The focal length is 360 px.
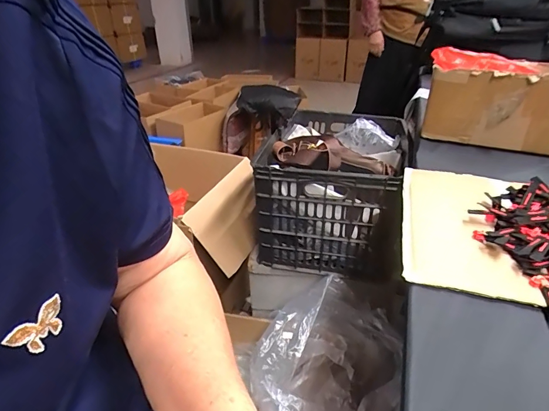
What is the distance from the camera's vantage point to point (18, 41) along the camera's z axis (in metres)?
0.167

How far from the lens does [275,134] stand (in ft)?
3.290

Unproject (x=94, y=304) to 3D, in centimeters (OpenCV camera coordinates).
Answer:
(-11.6, 6.4, 23.4)

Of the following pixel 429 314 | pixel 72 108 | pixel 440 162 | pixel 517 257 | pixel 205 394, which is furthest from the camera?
pixel 440 162

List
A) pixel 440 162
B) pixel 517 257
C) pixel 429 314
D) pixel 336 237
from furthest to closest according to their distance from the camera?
pixel 336 237
pixel 440 162
pixel 517 257
pixel 429 314

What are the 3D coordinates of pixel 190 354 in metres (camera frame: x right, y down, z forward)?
(-0.058, 0.103, 0.250)

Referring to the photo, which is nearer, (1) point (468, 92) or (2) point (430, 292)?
(2) point (430, 292)

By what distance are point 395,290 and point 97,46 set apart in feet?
2.512

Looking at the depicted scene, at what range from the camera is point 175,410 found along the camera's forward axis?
0.233 meters

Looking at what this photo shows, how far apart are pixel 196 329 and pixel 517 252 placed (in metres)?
0.378

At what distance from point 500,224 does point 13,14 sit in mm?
541

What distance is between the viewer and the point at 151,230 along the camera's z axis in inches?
10.68

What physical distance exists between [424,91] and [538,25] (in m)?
0.598

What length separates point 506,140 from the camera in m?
0.718

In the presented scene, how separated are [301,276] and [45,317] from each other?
77.1cm

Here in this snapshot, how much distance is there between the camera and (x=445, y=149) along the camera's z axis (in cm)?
75.8

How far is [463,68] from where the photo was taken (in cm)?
69.4

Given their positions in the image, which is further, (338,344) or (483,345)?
(338,344)

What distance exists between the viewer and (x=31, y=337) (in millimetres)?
179

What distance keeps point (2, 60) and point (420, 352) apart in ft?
1.183

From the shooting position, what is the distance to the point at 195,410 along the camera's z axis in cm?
22.4

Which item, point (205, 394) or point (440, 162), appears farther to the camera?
point (440, 162)

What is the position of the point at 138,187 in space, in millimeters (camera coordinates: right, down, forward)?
(-96, -13, 258)
